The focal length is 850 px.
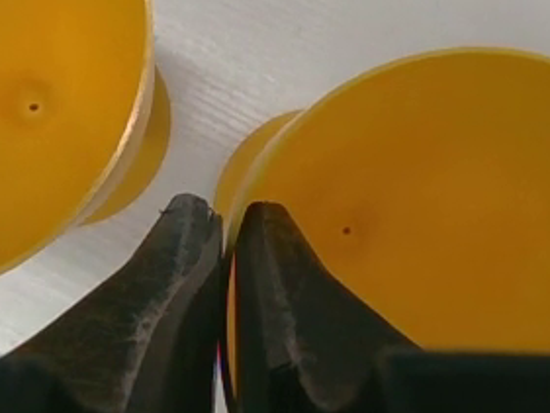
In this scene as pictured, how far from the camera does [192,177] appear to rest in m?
0.292

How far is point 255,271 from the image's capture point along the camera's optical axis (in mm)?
108

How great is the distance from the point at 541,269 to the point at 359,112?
5.0cm

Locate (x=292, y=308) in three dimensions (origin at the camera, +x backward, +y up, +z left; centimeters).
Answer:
(-9.6, -1.1, -0.2)

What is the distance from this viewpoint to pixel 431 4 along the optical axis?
29.7 centimetres

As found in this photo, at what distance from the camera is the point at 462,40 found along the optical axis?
30.1cm

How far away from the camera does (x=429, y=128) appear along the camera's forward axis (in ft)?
0.558

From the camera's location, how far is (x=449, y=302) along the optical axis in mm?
189

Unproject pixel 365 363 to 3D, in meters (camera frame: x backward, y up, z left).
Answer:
(-0.081, -0.014, -0.008)

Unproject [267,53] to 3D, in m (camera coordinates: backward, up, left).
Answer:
(-0.292, 0.054, 0.003)

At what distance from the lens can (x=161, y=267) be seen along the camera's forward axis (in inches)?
4.31

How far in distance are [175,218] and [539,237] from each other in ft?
0.265

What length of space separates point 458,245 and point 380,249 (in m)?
0.019

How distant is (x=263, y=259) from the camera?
115 millimetres

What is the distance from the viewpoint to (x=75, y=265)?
0.951 ft
